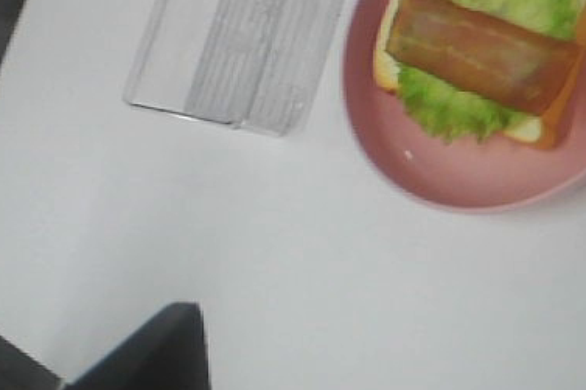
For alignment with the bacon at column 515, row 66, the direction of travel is right.
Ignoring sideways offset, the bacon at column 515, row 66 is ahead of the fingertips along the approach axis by 12 in.
